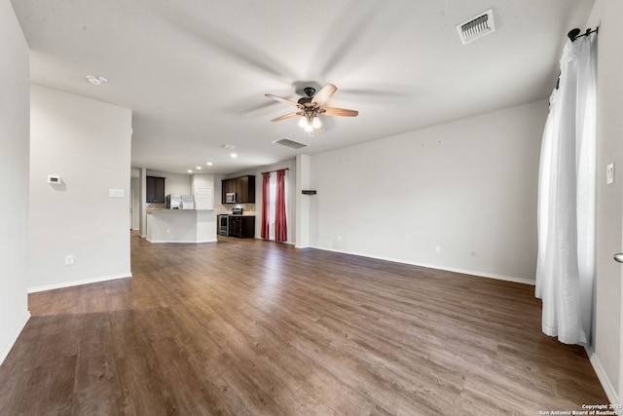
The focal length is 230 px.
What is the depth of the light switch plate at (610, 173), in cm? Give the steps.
Edges: (610, 163), (610, 184)
Physical span ≈ 12.7 cm
Apparent span = 184 − 163 = 21 px
Depth = focal length × physical span / apparent span = 230 × 12.7 / 21 = 139.1 cm
